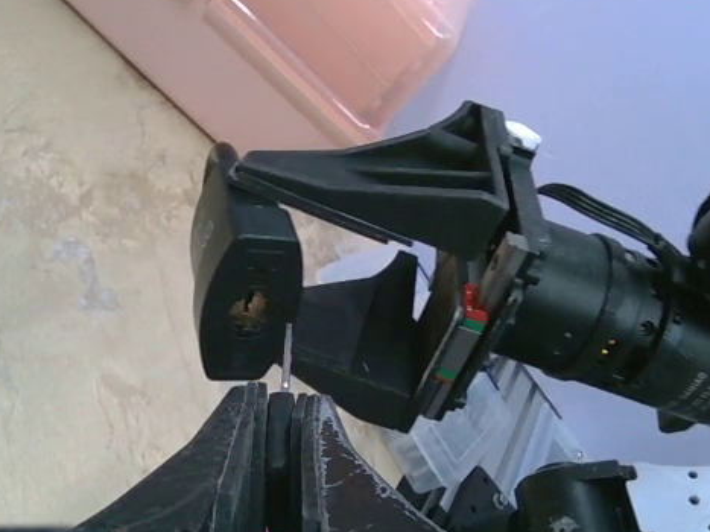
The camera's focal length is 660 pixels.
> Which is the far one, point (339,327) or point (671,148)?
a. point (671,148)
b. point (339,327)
a
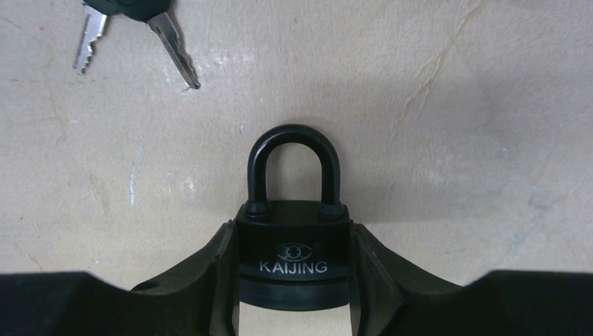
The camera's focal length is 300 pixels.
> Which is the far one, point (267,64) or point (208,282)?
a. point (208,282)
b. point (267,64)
b
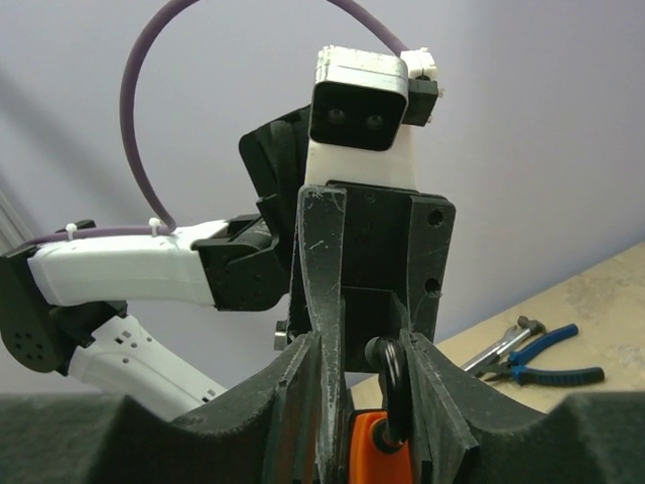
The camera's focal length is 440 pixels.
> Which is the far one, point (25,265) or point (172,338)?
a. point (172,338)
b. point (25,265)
a
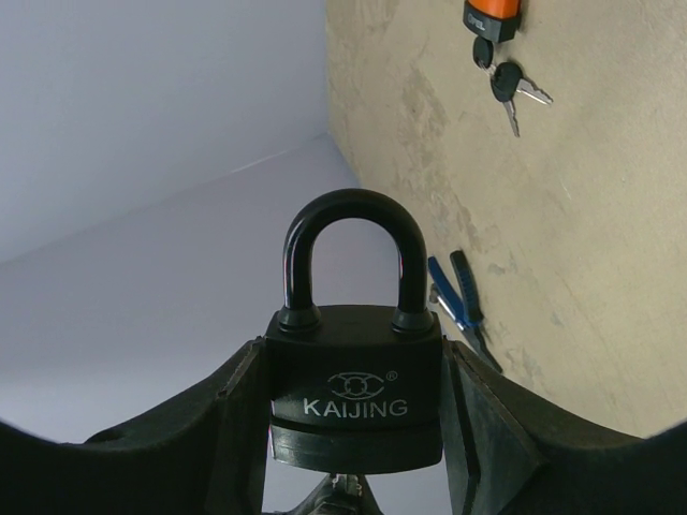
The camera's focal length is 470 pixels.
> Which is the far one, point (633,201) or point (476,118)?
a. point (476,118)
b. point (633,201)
a
